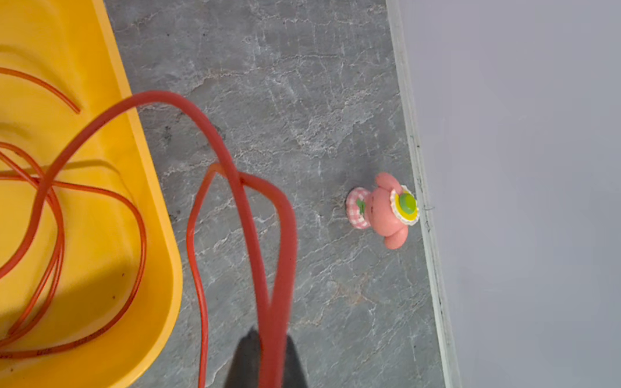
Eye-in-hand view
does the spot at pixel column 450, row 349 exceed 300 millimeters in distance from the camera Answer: Yes
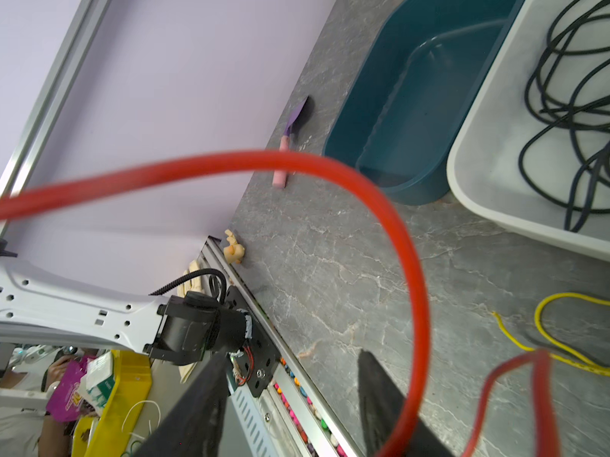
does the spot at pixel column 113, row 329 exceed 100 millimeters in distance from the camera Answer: Yes
